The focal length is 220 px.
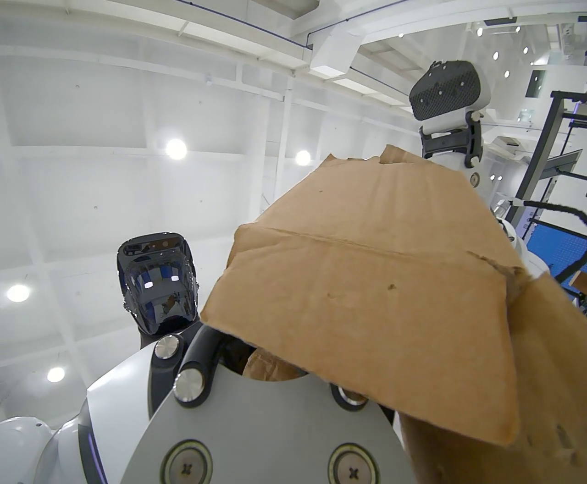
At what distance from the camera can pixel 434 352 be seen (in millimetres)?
60

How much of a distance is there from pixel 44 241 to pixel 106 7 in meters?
3.033

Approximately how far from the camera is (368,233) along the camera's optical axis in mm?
89

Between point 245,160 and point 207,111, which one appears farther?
point 245,160

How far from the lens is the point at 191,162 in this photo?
3.476m

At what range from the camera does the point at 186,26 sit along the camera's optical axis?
2.456 meters

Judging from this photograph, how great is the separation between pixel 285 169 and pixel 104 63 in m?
2.857

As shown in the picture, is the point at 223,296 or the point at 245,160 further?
the point at 245,160

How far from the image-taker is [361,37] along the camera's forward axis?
290.6cm

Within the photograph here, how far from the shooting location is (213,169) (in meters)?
3.667

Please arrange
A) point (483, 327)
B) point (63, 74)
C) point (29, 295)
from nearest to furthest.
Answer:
point (483, 327) < point (63, 74) < point (29, 295)

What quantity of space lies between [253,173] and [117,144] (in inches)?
77.47

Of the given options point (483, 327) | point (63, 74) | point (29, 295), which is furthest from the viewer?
point (29, 295)

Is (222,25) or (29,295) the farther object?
(29,295)

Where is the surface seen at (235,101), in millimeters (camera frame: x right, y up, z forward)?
(-619, 2116, 3390)

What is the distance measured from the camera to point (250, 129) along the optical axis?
3.635 meters

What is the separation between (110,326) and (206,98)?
4.129 meters

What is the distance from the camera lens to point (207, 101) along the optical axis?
323.0 centimetres

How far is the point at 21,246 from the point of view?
2922 mm

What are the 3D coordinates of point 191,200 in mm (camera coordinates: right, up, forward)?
(-1412, 595, 3707)

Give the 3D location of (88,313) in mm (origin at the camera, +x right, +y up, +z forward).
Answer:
(-3094, -1265, 3646)

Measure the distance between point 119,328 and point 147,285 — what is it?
15.120 ft
